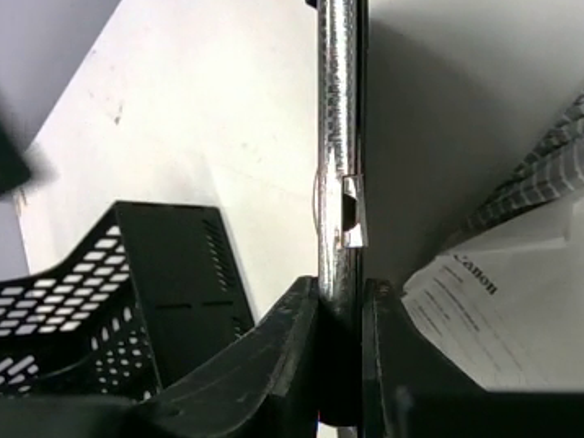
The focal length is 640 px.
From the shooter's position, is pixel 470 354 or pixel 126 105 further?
pixel 126 105

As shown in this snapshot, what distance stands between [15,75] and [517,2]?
0.612m

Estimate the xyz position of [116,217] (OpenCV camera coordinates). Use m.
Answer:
(-0.120, -0.001, 0.459)

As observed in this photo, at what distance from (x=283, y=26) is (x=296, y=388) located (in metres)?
0.420

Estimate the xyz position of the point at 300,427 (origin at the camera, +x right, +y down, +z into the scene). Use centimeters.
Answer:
(0.2, 3.3, 10.0)

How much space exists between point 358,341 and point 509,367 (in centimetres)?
22.4

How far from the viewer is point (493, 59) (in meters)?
0.344

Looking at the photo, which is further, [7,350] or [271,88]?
[7,350]

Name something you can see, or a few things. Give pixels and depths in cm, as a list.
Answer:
- metal clip (335, 119): 12.4 cm

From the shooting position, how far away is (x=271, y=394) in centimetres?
8.2

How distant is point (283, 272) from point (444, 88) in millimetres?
176

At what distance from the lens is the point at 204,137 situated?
543 millimetres

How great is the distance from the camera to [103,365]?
0.632 m

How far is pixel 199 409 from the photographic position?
76 mm

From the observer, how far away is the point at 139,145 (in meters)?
0.618

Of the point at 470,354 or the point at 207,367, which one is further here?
the point at 470,354

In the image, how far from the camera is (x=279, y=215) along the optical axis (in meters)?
0.468

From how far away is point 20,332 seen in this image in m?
0.616
